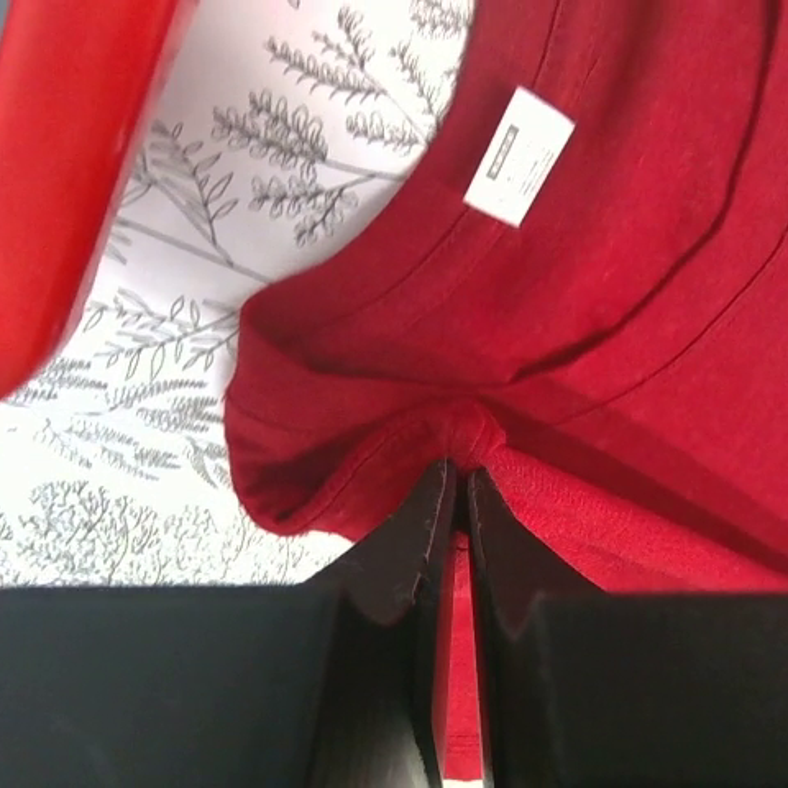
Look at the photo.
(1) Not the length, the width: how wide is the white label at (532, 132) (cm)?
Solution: 1.5 cm
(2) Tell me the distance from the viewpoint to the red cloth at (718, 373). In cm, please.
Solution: Somewhere near 18.9 cm.
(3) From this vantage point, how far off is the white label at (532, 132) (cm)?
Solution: It's about 14.4 cm away.
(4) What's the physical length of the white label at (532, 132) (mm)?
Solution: 27 mm, roughly.
